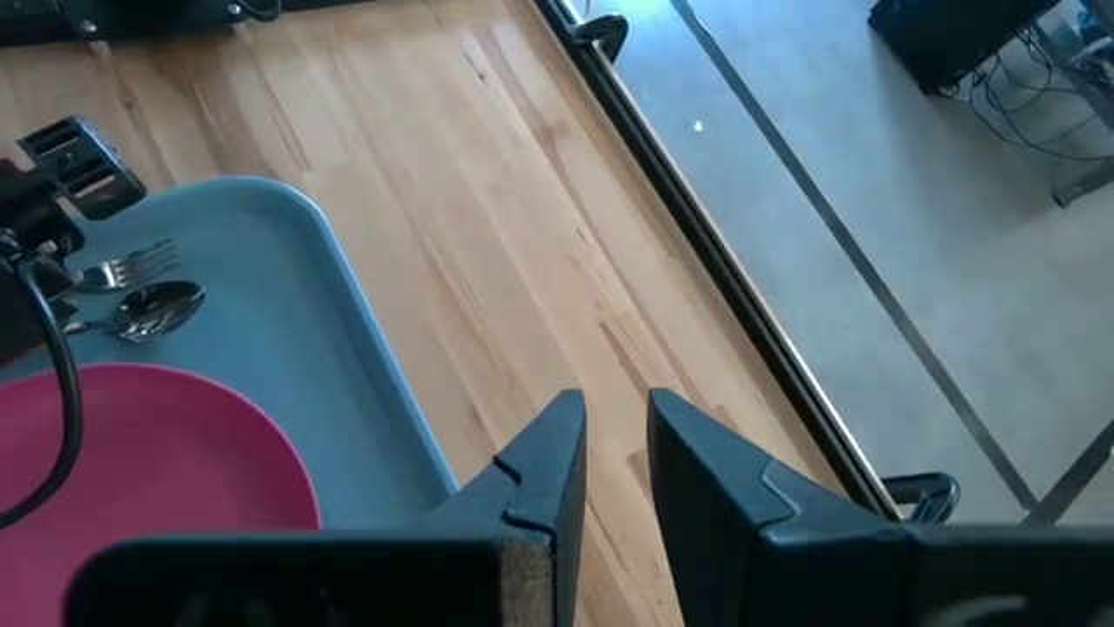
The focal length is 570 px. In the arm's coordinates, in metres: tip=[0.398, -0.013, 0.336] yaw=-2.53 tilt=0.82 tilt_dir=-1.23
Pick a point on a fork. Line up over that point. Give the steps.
Fork: pixel (122, 272)
Going straight down, the gripper lands at: (454, 524)
Error right in the image ≈ -0.252 m
Error up in the image ≈ 0.165 m
Image right, in the arm's axes = (cos(yaw), sin(yaw)) = (cos(-2.53), sin(-2.53)) = (-0.819, -0.574)
Image up, in the arm's axes = (-sin(yaw), cos(yaw)) = (0.574, -0.819)
Move = error right × image right + error up × image up = -0.252 × (-0.819, -0.574) + 0.165 × (0.574, -0.819) = (0.301, 0.010) m
Goal = tip + move = (0.398, -0.013) + (0.301, 0.010) = (0.699, -0.003) m
Distance to move = √(0.301² + 0.010²) = 0.301 m
Lined up to begin with (within 0.02 m)? 0.301 ≥ 0.02, so no
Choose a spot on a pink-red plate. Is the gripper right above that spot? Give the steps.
Pink-red plate: pixel (187, 469)
Going straight down, the gripper lands at: (454, 524)
Error right in the image ≈ -0.179 m
Error up in the image ≈ 0.030 m
Image right, in the arm's axes = (cos(yaw), sin(yaw)) = (cos(-2.53), sin(-2.53)) = (-0.819, -0.574)
Image up, in the arm's axes = (-sin(yaw), cos(yaw)) = (0.574, -0.819)
Move = error right × image right + error up × image up = -0.179 × (-0.819, -0.574) + 0.030 × (0.574, -0.819) = (0.164, 0.078) m
Goal = tip + move = (0.398, -0.013) + (0.164, 0.078) = (0.562, 0.065) m
Distance to move = √(0.164² + 0.078²) = 0.182 m
Lined up (within 0.02 m)? 0.182 ≥ 0.02, so no
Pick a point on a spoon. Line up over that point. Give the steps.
Spoon: pixel (161, 305)
Going straight down, the gripper lands at: (454, 524)
Error right in the image ≈ -0.218 m
Error up in the image ≈ 0.138 m
Image right, in the arm's axes = (cos(yaw), sin(yaw)) = (cos(-2.53), sin(-2.53)) = (-0.819, -0.574)
Image up, in the arm's axes = (-sin(yaw), cos(yaw)) = (0.574, -0.819)
Move = error right × image right + error up × image up = -0.218 × (-0.819, -0.574) + 0.138 × (0.574, -0.819) = (0.258, 0.012) m
Goal = tip + move = (0.398, -0.013) + (0.258, 0.012) = (0.656, -0.001) m
Distance to move = √(0.258² + 0.012²) = 0.258 m
Lined up to begin with (within 0.02 m)? 0.258 ≥ 0.02, so no
